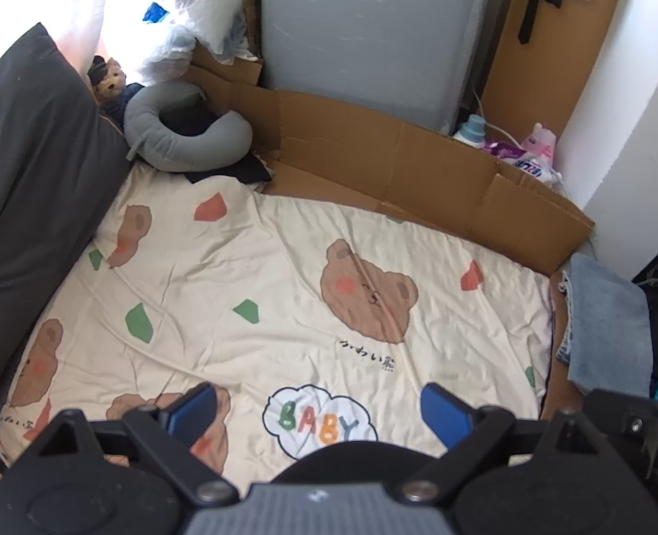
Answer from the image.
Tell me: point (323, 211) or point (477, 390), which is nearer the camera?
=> point (477, 390)
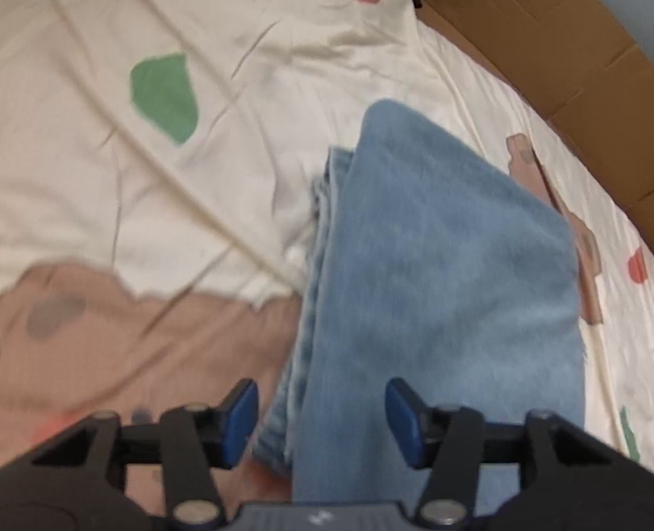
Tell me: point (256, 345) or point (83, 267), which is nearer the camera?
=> point (83, 267)
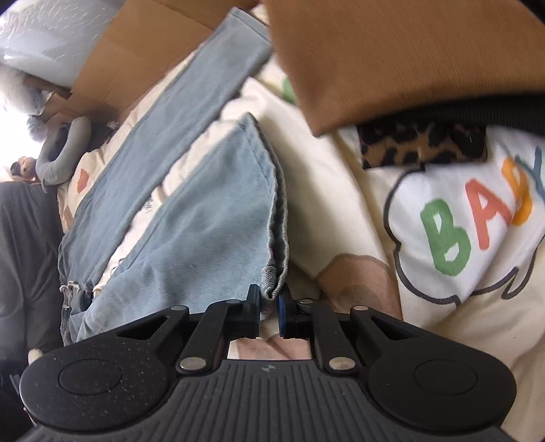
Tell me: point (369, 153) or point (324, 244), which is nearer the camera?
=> point (369, 153)
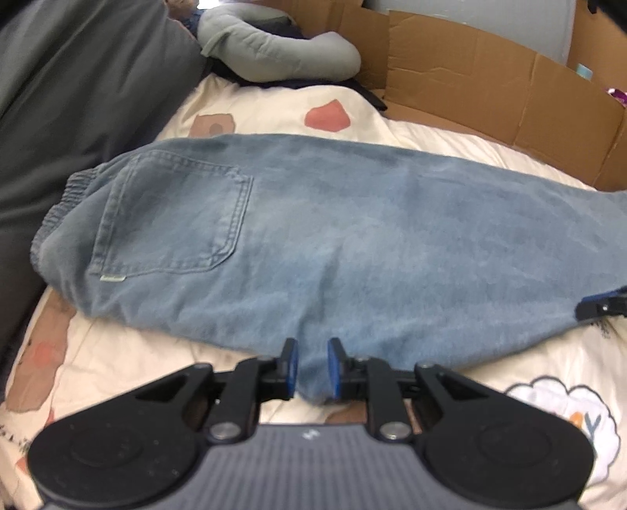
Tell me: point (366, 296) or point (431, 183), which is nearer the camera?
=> point (366, 296)
